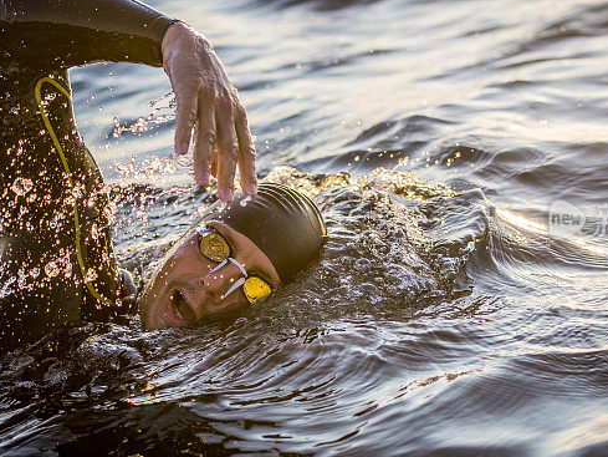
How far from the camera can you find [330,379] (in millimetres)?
3679

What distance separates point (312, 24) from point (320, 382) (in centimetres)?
724

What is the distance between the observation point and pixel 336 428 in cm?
325

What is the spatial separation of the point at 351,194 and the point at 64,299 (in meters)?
2.35

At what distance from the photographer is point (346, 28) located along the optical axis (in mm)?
10093

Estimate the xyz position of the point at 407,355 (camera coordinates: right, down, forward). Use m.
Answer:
(0.44, 0.54, 3.82)

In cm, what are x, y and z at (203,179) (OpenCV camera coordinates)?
(-35, -17, 314)

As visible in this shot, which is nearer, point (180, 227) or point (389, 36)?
point (180, 227)

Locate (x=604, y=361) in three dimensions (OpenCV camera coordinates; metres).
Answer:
(1.19, 0.53, 3.51)

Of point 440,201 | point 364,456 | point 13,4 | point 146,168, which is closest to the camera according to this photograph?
point 364,456

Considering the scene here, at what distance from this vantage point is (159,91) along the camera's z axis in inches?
336

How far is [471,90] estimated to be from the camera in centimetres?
794

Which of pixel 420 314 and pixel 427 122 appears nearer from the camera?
pixel 420 314

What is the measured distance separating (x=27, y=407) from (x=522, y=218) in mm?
3239

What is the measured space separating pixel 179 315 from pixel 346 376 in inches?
44.0

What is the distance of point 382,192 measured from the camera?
6.01 m

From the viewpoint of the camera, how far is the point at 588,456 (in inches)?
112

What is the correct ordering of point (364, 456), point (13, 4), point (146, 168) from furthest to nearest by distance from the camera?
point (146, 168)
point (13, 4)
point (364, 456)

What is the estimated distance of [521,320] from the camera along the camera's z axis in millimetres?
4039

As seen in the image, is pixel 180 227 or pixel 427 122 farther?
pixel 427 122

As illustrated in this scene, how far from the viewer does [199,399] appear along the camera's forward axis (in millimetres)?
3611

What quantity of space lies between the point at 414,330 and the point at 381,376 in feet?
1.62

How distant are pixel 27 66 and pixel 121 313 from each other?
53.4 inches
